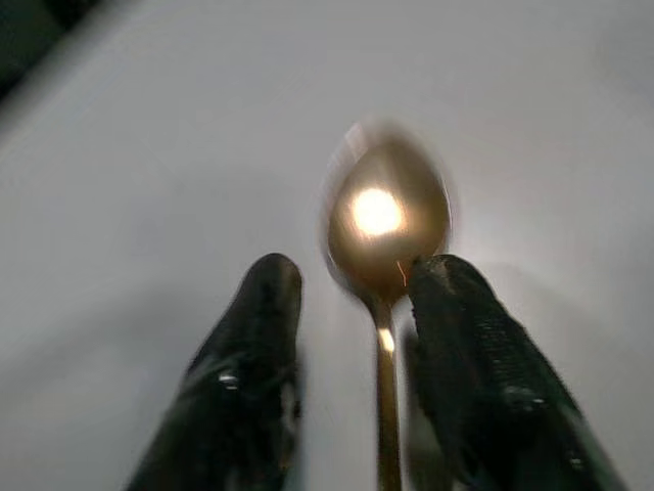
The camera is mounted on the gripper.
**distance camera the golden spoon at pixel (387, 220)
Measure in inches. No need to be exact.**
5 inches

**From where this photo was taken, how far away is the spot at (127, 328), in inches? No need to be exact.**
5 inches

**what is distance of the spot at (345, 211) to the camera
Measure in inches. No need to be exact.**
5 inches

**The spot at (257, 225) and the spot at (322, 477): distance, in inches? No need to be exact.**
3 inches

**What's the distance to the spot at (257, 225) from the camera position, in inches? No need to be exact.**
5 inches

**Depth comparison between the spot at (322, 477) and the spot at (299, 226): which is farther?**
the spot at (299, 226)

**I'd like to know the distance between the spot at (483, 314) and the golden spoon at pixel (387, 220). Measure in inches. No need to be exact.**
2 inches

